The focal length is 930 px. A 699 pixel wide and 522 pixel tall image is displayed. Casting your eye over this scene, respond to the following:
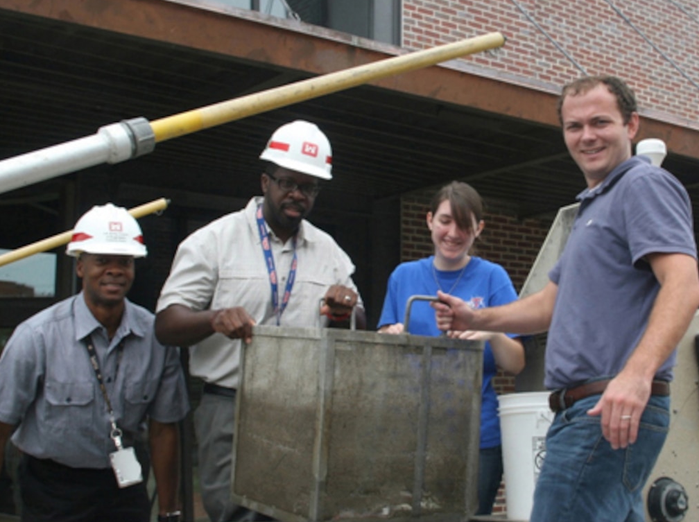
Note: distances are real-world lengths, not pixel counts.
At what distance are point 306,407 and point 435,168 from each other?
15.6 feet

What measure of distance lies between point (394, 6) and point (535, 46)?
182cm

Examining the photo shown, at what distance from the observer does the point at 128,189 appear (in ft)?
22.1

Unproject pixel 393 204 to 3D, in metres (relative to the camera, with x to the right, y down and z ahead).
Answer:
(0.39, -0.50, 8.15)

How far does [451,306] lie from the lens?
3071 mm

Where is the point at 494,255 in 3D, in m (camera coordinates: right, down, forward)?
(1.39, -0.05, 8.85)

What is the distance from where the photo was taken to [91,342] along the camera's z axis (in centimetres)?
364

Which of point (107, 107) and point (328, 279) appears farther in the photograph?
point (107, 107)

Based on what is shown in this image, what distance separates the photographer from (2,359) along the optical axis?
141 inches

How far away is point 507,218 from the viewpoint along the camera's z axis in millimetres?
8973

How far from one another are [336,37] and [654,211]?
3.34 m

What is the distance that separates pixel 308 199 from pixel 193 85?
2.32 meters

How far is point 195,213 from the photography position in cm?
722

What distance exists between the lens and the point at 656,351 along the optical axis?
2128mm

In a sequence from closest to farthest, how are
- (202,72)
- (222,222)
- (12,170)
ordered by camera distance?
(12,170) < (222,222) < (202,72)

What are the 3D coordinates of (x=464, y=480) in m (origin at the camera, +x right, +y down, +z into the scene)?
(0.39, 0.75, 3.18)

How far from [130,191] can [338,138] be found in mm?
1583

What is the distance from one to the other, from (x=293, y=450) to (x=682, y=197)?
139cm

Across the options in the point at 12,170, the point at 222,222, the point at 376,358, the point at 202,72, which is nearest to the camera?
the point at 12,170

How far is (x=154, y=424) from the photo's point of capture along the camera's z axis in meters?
3.74

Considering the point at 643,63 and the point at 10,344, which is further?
the point at 643,63

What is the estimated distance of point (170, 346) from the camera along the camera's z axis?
3.70 m

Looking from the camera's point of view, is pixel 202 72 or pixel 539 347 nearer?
pixel 539 347
